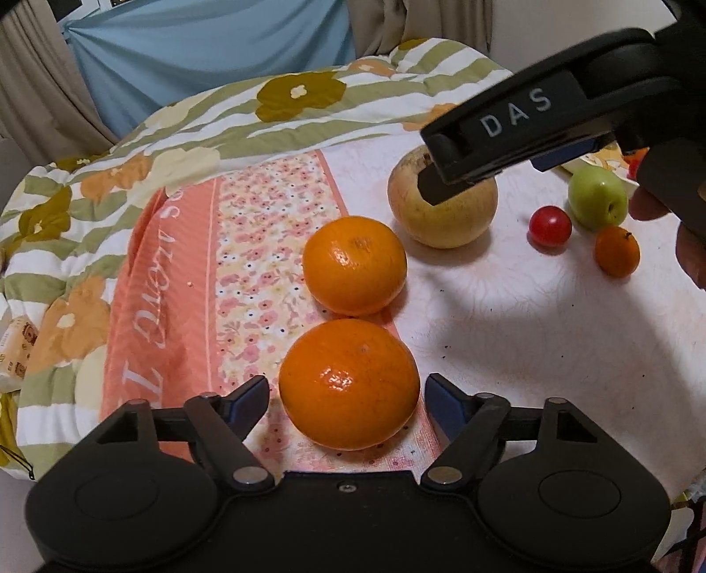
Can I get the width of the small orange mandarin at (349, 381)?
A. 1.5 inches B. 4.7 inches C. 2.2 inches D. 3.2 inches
C.
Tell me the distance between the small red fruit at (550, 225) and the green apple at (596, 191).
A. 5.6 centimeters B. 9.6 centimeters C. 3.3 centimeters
A.
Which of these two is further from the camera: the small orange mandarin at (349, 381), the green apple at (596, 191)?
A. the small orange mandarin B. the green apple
B.
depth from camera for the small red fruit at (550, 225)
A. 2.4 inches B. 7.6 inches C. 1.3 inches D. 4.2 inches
B.
